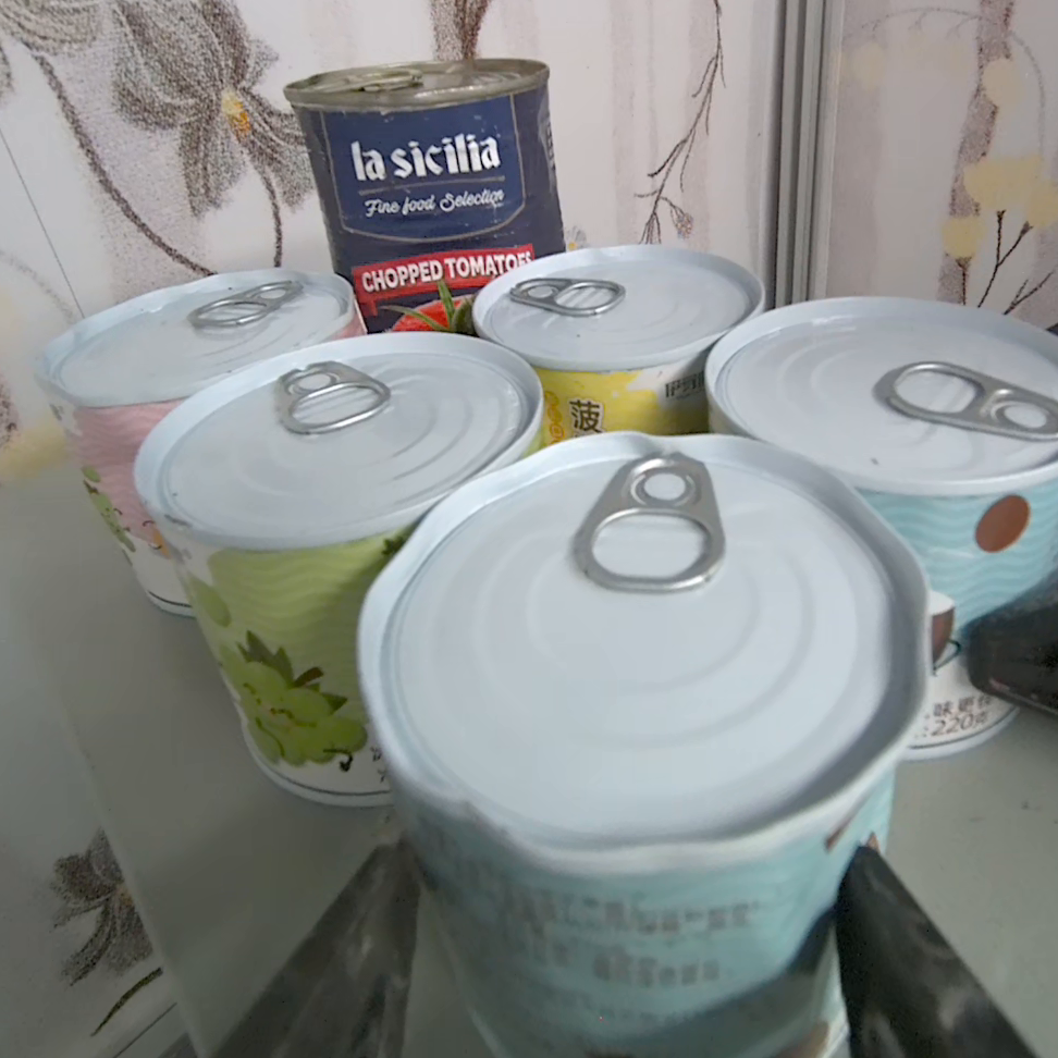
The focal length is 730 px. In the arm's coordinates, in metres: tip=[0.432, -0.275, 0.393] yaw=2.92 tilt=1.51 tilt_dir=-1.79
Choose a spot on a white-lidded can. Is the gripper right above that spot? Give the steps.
White-lidded can: pixel (649, 667)
Where the gripper would land: (619, 873)
Gap right in the picture ≈ 0.006 m
Gap up in the picture ≈ 0.007 m
Picture right, in the arm's axes = (cos(yaw), sin(yaw)) = (cos(2.92), sin(2.92)) = (-0.976, 0.220)
Picture up, in the arm's axes = (-sin(yaw), cos(yaw)) = (-0.220, -0.976)
Move = gap right × picture right + gap up × picture up = 0.006 × (-0.976, 0.220) + 0.007 × (-0.220, -0.976) = (-0.007, -0.006) m
Goal = tip + move = (0.432, -0.275) + (-0.007, -0.006) = (0.425, -0.281) m
Distance to move = √((-0.007)² + (-0.006)²) = 0.009 m
Lined up (within 0.02 m)? 0.009 < 0.02, so yes
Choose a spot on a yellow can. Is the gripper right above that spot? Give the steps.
Yellow can: pixel (613, 318)
Where the gripper would land: (619, 873)
Gap right in the picture ≈ 0.001 m
Gap up in the picture ≈ 0.118 m
Picture right, in the arm's axes = (cos(yaw), sin(yaw)) = (cos(2.92), sin(2.92)) = (-0.976, 0.220)
Picture up, in the arm's axes = (-sin(yaw), cos(yaw)) = (-0.220, -0.976)
Move = gap right × picture right + gap up × picture up = 0.001 × (-0.976, 0.220) + 0.118 × (-0.220, -0.976) = (-0.027, -0.115) m
Goal = tip + move = (0.432, -0.275) + (-0.027, -0.115) = (0.405, -0.390) m
Distance to move = √((-0.027)² + (-0.115)²) = 0.118 m
Lined up (within 0.02 m)? 0.118 ≥ 0.02, so no
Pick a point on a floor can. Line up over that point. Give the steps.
Floor can: pixel (170, 341)
Where the gripper would land: (619, 873)
Gap right in the picture ≈ -0.110 m
Gap up in the picture ≈ 0.116 m
Picture right, in the arm's axes = (cos(yaw), sin(yaw)) = (cos(2.92), sin(2.92)) = (-0.976, 0.220)
Picture up, in the arm's axes = (-sin(yaw), cos(yaw)) = (-0.220, -0.976)
Move = gap right × picture right + gap up × picture up = -0.110 × (-0.976, 0.220) + 0.116 × (-0.220, -0.976) = (0.082, -0.137) m
Goal = tip + move = (0.432, -0.275) + (0.082, -0.137) = (0.514, -0.412) m
Distance to move = √(0.082² + (-0.137)²) = 0.160 m
Lined up already (within 0.02 m)? 0.160 ≥ 0.02, so no
